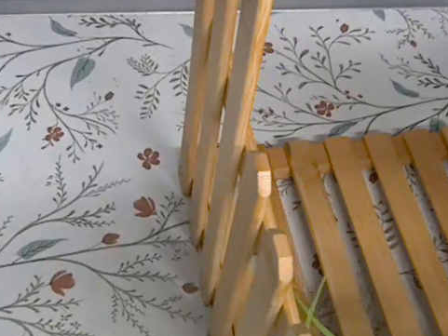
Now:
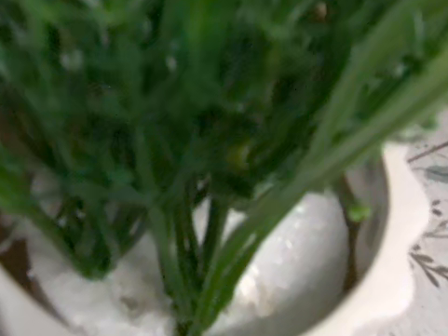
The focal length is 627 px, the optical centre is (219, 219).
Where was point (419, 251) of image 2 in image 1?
out of view
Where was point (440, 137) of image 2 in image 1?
out of view
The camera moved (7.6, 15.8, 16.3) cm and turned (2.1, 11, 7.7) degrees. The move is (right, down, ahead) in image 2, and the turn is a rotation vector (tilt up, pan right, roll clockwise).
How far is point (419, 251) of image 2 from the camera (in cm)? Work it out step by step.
Match in image 1: out of view, so can't triangulate
Depth by eye ≈ 20.1 cm
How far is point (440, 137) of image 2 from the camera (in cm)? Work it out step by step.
Match in image 1: out of view, so can't triangulate
Depth by eye ≈ 23.4 cm
